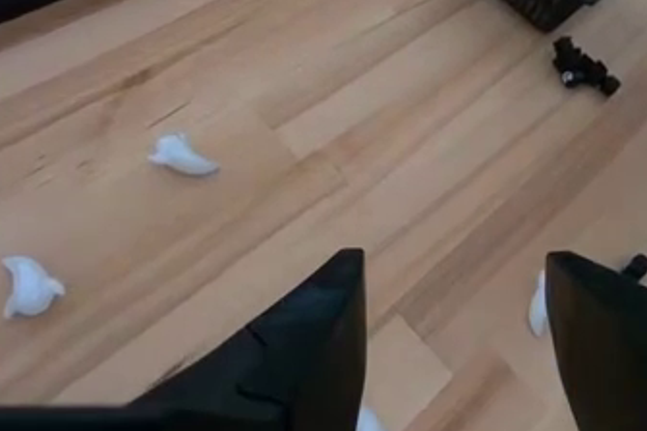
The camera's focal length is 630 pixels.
Aligning the TCP with the white ghost at (35, 288) requires a shift to the left.
From the wrist cam's viewpoint, getting the tool on the white ghost at (35, 288) means going down.
